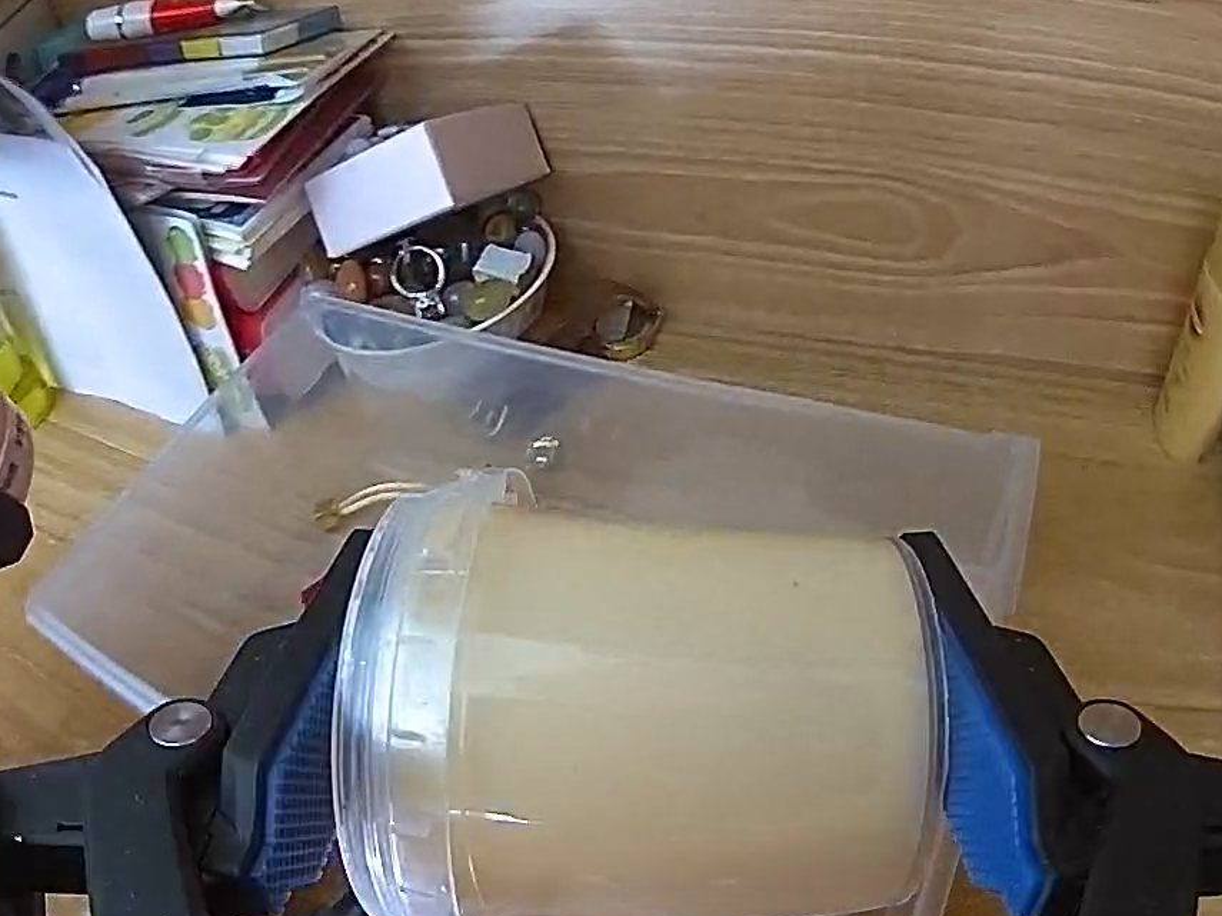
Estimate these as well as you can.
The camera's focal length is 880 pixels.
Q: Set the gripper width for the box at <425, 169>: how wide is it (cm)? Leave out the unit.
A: 3.4
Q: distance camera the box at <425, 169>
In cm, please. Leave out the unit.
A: 31.1
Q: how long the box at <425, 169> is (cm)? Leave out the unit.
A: 9.8
